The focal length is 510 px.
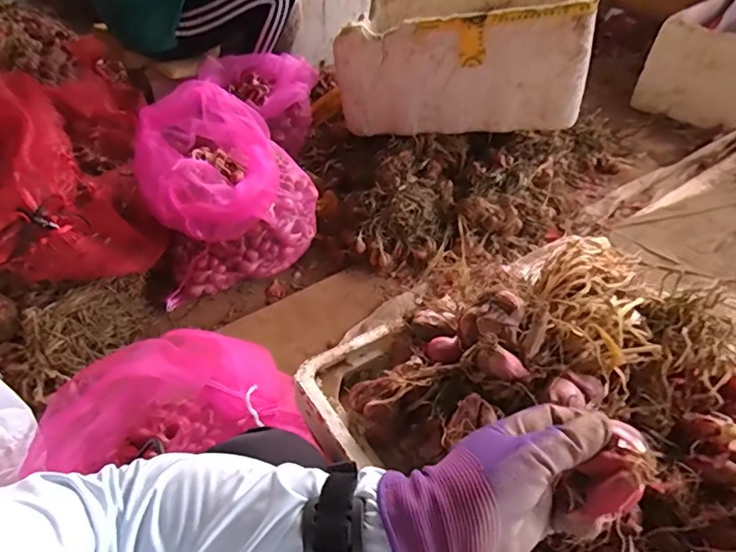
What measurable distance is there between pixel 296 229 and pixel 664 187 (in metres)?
0.975

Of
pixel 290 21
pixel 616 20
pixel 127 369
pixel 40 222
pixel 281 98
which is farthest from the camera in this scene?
pixel 616 20

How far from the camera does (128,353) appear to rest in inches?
25.75

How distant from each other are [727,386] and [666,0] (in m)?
1.979

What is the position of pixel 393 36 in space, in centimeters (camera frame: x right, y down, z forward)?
(5.2, -56.6, 124.5)

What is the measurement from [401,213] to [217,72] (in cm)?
67.8

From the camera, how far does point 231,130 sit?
1051mm

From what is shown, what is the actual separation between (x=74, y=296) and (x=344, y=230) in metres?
0.580

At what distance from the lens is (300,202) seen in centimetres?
107.8

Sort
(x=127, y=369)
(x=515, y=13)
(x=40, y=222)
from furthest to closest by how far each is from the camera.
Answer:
(x=515, y=13)
(x=40, y=222)
(x=127, y=369)

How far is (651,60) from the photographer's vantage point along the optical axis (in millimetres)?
1659

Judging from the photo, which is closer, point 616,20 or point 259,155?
point 259,155

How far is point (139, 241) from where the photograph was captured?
3.469 feet

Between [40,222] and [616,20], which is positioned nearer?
[40,222]

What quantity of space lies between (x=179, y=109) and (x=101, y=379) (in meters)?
0.632

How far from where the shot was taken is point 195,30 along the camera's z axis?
53.40 inches

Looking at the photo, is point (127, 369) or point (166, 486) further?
point (127, 369)

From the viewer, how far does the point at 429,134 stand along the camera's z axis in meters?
1.375

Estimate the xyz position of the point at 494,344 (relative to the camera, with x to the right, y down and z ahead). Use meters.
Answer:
(0.097, 0.054, 0.421)

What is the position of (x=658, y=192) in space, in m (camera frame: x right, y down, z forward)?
(0.723, -0.211, 1.418)

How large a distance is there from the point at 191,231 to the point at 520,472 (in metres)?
0.831

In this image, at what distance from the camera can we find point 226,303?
3.571 feet

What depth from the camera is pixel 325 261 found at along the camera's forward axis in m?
1.177
